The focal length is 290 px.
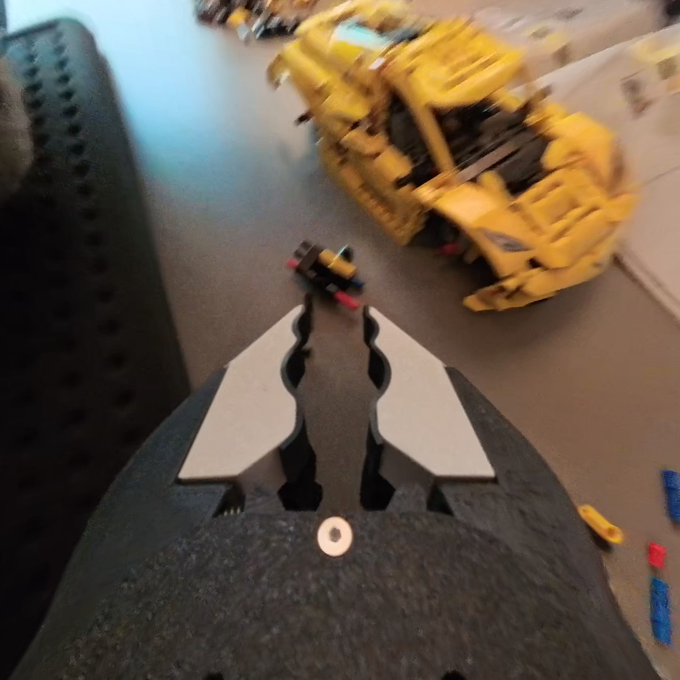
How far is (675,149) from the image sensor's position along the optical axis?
21.6 cm

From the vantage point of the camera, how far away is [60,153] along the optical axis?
0.677 ft

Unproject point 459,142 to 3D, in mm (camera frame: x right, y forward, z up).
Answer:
(75, 178, 124)

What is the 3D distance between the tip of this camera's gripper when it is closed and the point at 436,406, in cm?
8.5

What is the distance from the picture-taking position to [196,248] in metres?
0.20

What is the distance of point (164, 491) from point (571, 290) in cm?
23.8

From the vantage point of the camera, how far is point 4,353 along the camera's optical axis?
0.515ft

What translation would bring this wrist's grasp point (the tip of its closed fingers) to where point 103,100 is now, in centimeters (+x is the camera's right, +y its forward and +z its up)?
(-19.4, 8.3, 18.2)

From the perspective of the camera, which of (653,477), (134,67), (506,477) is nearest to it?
(506,477)

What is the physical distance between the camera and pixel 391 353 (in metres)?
0.10

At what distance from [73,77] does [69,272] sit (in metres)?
0.19

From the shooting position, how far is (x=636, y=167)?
211mm

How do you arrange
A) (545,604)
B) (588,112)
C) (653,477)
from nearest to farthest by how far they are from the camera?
(545,604) → (653,477) → (588,112)

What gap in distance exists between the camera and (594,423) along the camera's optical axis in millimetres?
161

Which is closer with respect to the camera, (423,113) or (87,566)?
(87,566)

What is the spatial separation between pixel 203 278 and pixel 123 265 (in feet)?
0.15

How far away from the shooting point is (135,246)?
0.619 feet

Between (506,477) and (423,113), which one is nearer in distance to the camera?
(506,477)

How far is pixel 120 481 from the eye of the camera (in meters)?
0.06

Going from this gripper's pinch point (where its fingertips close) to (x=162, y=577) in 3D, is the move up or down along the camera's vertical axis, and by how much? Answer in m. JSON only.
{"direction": "down", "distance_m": 0.052}

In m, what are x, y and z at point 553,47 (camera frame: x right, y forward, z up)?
(0.179, 0.239, 0.245)

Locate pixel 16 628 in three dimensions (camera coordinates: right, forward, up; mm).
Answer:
(-132, 117, -118)

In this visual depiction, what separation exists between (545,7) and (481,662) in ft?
1.53

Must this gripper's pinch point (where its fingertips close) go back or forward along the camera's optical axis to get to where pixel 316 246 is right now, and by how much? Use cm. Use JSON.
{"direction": "forward", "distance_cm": 3.4}

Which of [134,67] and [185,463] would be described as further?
[134,67]

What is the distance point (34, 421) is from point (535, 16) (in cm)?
49.4

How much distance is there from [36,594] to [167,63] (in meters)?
0.40
